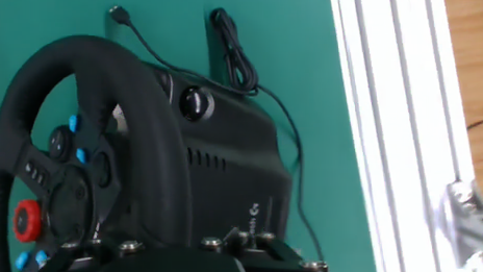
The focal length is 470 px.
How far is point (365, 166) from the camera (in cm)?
54.9
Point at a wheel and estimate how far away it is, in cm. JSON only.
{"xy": [111, 158], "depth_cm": 33.6}
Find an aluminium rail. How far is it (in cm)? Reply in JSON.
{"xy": [397, 97], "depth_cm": 54.8}
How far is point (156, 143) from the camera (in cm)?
28.6
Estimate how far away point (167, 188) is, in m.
0.28
